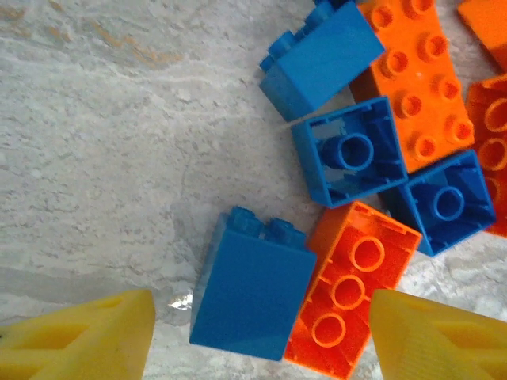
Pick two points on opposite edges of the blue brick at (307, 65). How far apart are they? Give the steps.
Real size: about 4.1 cm
Endpoints: (269, 98), (364, 17)
Size in the image = sqrt((364 - 269)^2 + (98 - 17)^2) = 125 px
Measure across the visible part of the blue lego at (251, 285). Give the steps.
Real size: about 4.8 cm
Endpoints: (230, 350), (273, 219)
Size in the image = sqrt((273 - 230)^2 + (350 - 219)^2) = 138 px
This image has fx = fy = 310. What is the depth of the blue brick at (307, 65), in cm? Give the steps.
Distance from the camera = focal length * real size / size in the image = 310 * 4.1 / 125 = 10.2 cm
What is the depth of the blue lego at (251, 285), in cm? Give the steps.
Distance from the camera = focal length * real size / size in the image = 310 * 4.8 / 138 = 10.8 cm
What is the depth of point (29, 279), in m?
0.116
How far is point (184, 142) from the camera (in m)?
0.121
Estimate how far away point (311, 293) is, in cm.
11.5
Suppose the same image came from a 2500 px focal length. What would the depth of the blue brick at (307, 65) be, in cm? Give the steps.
Distance from the camera = focal length * real size / size in the image = 2500 * 4.1 / 125 = 82.0 cm
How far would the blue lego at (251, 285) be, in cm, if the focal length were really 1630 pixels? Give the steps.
Distance from the camera = focal length * real size / size in the image = 1630 * 4.8 / 138 = 56.7 cm
